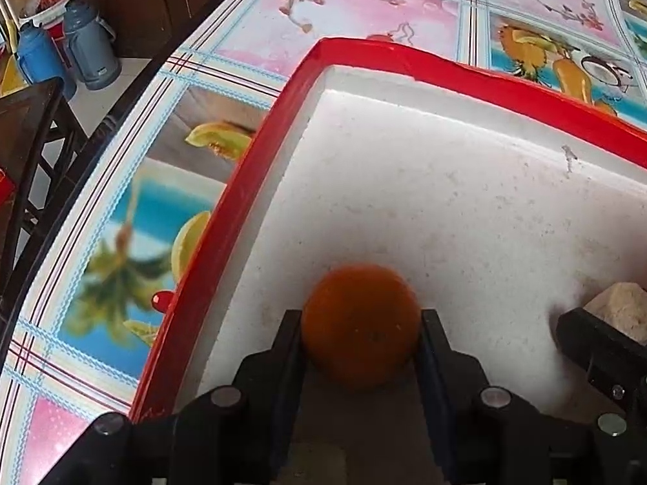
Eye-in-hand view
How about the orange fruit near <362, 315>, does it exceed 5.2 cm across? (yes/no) No.
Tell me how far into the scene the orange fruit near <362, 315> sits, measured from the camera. Roughly 9.8 cm.
